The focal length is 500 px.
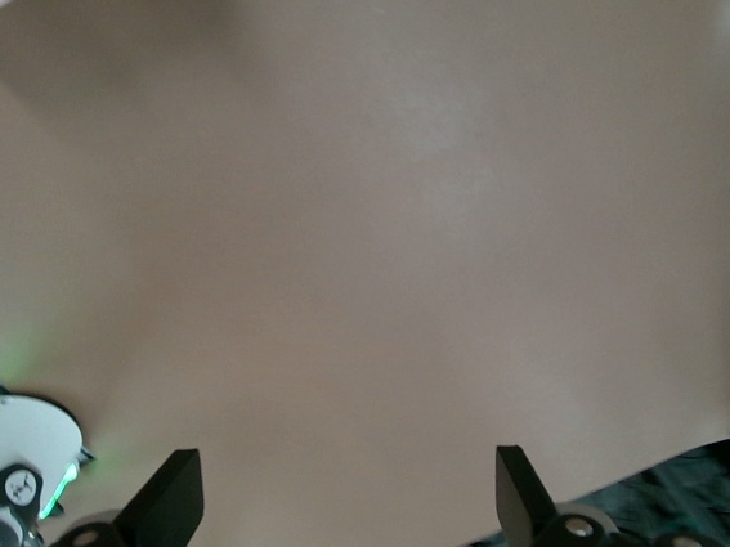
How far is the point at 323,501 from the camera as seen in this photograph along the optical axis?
0.840 metres

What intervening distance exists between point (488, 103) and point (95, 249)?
46.7cm

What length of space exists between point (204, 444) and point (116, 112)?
1.570ft

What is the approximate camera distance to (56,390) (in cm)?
66.2

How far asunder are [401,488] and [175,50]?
72.9 cm

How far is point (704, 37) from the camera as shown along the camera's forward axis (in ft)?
1.736

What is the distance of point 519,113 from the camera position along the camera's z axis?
0.548 m

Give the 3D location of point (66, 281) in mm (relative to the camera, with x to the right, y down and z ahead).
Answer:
(-346, 9, 586)

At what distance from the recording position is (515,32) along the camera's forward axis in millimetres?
506

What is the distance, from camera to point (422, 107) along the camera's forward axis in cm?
53.3

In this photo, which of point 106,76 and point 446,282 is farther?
point 446,282

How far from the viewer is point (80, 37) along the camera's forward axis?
1.526 feet

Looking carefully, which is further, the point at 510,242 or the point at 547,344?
the point at 547,344

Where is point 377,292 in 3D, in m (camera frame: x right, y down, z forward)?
(0.017, 0.025, 0.644)

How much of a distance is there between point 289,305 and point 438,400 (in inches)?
11.17

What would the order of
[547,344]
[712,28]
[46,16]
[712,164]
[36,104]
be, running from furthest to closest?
[547,344] > [712,164] > [712,28] > [36,104] > [46,16]

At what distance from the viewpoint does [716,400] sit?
839 millimetres

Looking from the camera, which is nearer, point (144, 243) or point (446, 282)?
point (144, 243)

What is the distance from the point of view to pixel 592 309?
0.703 meters

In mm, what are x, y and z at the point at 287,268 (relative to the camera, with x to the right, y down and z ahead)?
(-94, -6, 612)

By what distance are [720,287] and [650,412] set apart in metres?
0.251

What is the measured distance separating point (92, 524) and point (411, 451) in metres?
0.744

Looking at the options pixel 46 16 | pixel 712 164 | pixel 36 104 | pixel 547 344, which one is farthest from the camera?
pixel 547 344
